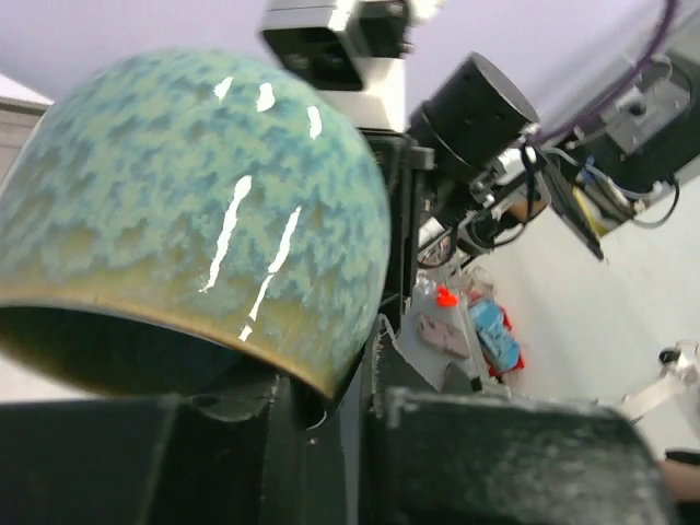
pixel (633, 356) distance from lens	88 inches
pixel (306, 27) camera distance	7 inches
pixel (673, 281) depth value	87 inches
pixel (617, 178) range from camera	29 inches
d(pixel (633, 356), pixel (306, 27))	103 inches
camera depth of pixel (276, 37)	8 inches
